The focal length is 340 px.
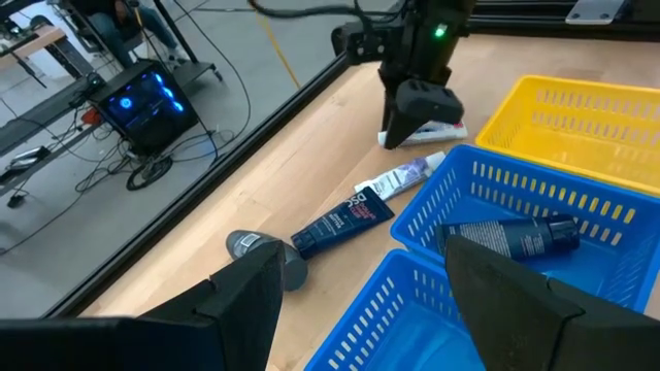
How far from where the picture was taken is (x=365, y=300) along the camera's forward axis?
23.4 cm

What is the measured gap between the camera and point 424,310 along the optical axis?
0.267 m

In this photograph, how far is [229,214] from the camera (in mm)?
420

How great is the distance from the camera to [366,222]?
13.20 inches

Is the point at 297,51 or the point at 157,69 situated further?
the point at 297,51

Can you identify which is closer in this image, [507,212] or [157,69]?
[507,212]

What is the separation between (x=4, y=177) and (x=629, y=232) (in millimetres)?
3302

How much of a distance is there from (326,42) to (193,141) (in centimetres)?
135.1

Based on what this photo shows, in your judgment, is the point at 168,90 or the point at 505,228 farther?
the point at 168,90

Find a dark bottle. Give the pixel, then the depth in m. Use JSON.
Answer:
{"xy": [521, 239], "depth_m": 0.263}

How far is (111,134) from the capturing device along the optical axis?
2.762 meters

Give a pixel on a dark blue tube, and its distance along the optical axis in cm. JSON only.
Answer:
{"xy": [340, 224], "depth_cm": 33.2}

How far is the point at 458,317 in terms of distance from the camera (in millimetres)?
245

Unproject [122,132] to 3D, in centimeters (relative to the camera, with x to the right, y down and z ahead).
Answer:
(-142.7, -38.3, 224.6)

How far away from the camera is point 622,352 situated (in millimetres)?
48

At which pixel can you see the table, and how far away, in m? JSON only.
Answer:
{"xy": [340, 149], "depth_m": 0.438}

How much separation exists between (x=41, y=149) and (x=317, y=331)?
293.1 centimetres

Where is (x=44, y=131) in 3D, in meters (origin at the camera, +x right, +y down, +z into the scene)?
(-2.111, -0.421, 2.422)

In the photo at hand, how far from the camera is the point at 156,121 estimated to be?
2.367 metres

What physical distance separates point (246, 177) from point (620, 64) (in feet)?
1.571

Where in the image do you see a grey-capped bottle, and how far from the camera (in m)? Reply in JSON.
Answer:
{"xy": [295, 272], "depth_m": 0.297}
